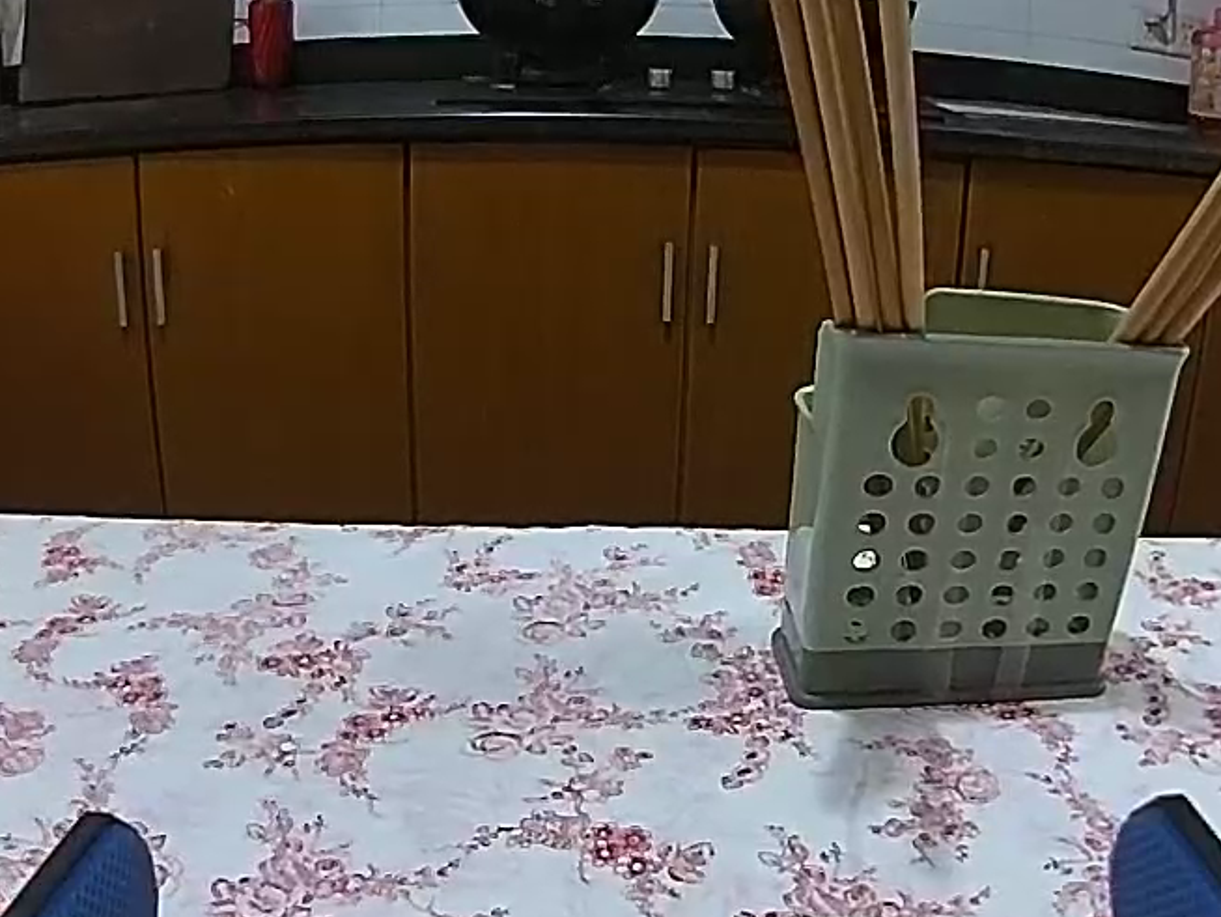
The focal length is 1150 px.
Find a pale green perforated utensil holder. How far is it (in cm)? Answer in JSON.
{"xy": [975, 464], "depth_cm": 38.1}
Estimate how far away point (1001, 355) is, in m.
0.364
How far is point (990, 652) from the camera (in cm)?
41.4
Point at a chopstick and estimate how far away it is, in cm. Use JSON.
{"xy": [799, 84], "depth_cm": 30.3}
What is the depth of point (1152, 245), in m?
1.541
